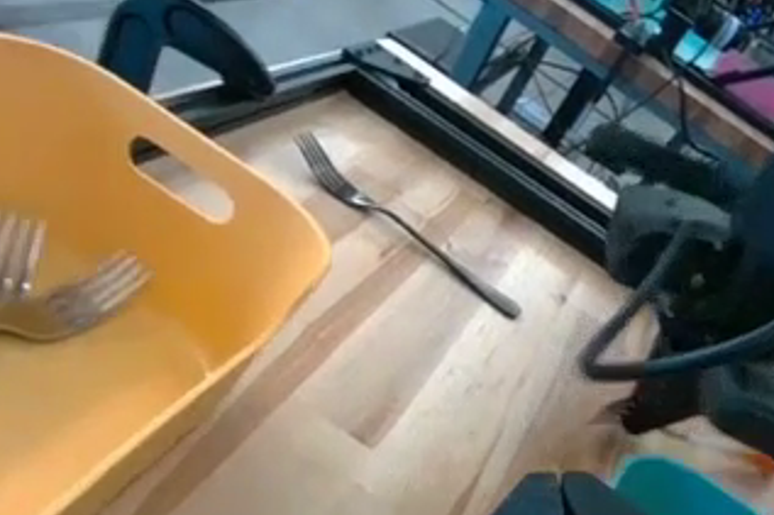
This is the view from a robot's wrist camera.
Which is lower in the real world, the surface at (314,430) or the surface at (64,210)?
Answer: the surface at (314,430)
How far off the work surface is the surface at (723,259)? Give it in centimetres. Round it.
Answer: 13 centimetres
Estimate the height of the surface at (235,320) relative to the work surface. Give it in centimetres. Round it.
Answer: 3 centimetres
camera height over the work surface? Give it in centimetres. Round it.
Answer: 23 centimetres
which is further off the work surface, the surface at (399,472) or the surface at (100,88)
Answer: the surface at (100,88)
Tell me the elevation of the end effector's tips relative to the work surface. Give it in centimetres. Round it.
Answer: 16 centimetres
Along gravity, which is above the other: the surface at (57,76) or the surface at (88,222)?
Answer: the surface at (57,76)
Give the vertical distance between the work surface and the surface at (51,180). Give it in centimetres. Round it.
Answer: 4 centimetres
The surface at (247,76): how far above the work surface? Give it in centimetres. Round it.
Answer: 3 centimetres
